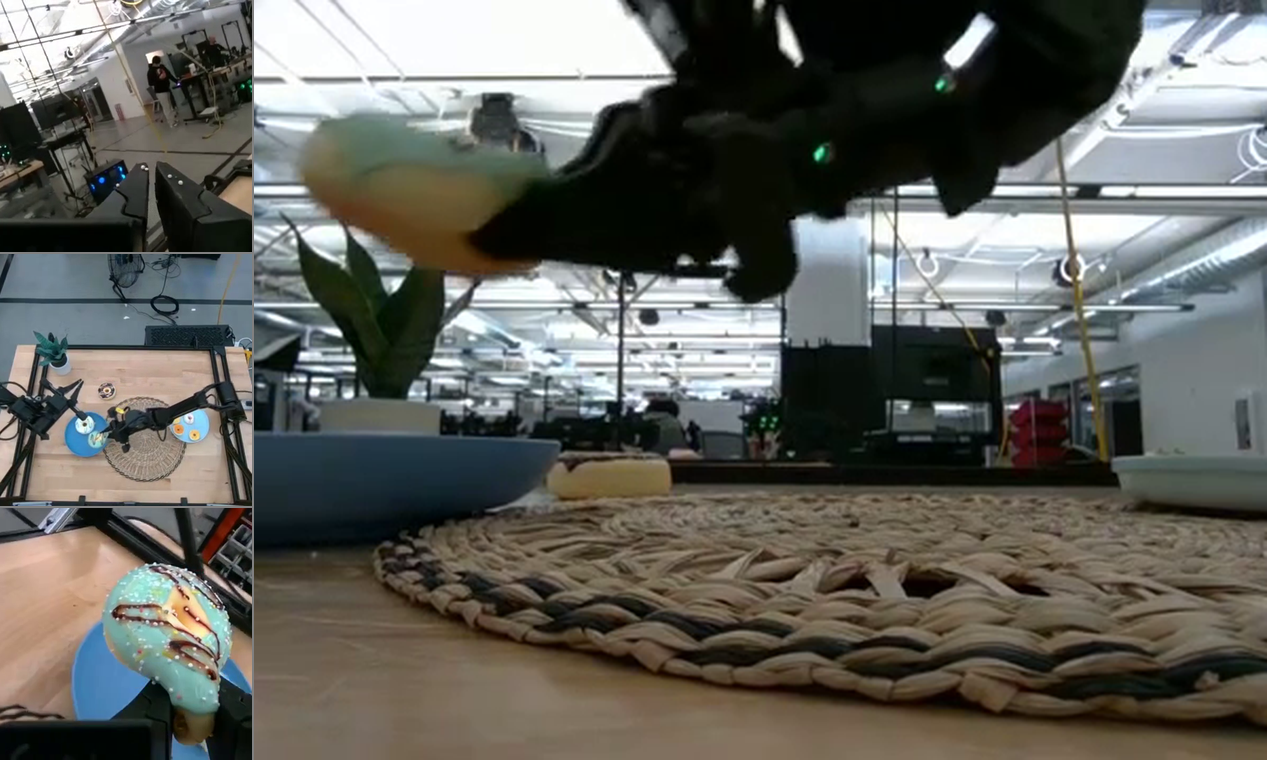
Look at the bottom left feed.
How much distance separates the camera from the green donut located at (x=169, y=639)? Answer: approximately 78 mm
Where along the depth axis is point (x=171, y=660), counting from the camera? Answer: approximately 75 mm
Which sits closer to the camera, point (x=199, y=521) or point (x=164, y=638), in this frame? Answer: point (x=164, y=638)
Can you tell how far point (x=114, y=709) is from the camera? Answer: approximately 190 mm
